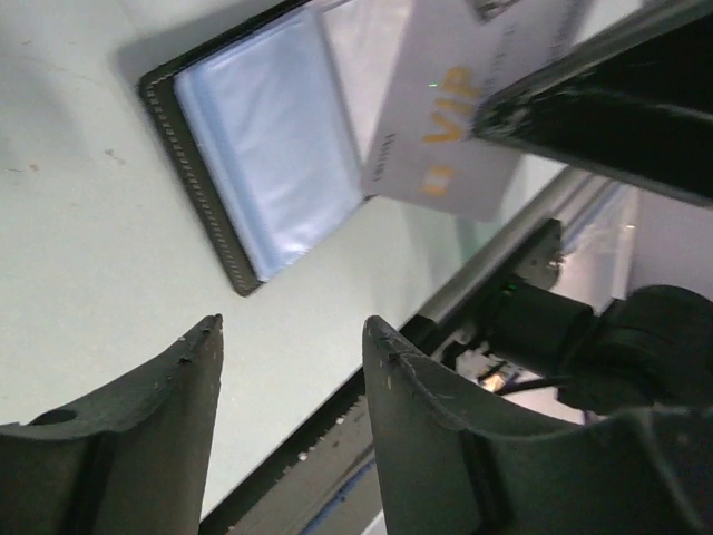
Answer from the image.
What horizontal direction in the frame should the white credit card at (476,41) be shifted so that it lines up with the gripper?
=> left
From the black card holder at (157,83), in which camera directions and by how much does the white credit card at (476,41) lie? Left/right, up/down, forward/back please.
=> right 10.7 centimeters; up 1.1 centimeters; back 0.6 centimeters
